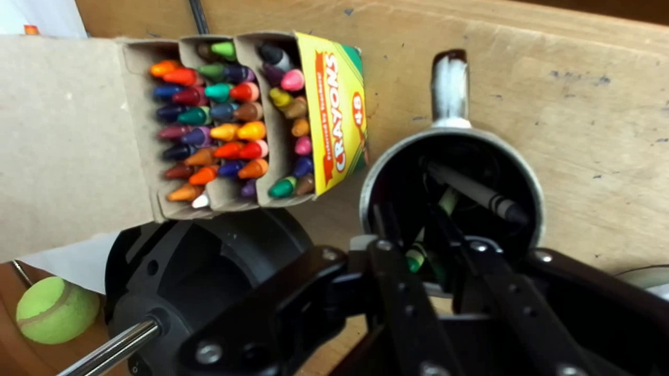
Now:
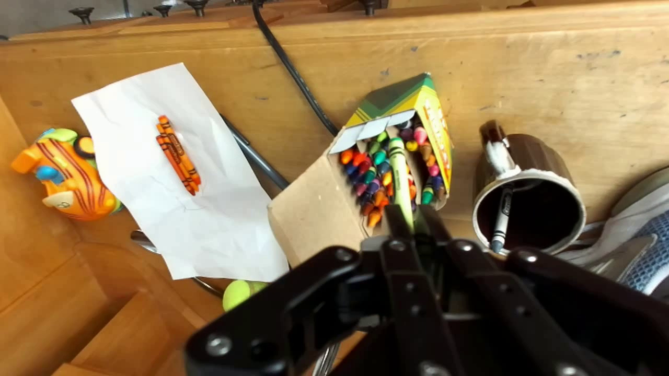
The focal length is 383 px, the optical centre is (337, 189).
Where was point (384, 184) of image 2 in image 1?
[213, 135]
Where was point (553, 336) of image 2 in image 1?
on the gripper
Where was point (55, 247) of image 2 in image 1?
out of view
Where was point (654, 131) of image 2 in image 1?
[635, 212]
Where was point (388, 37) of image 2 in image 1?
out of view
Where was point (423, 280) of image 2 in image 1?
on the gripper
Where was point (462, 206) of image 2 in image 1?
hidden
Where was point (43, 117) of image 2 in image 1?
out of view
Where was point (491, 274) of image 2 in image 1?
on the gripper
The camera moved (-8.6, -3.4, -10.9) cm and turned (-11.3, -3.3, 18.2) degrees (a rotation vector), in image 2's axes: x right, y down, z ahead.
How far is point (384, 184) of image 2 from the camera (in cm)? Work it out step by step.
Match in image 1: (213, 135)
Lens distortion: small
Without the rotation = (213, 135) rotated by (11.3, 3.3, -18.2) degrees = (210, 98)
Disparity in x = 210 - 384 = -174 px
Pixels from centre = 210 - 337 = -127 px
Depth = (focal length * move right - pixels from centre * move ahead) / disparity = (383 * (-8.6) - (-127) * (-10.9)) / (-174) = (-3293.8 - 1384.3) / (-174) = -4678.1 / (-174) = 26.9 cm
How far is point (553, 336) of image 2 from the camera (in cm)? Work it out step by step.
Match in image 1: it moves with the camera, so can't triangulate
Depth: about 7.8 cm
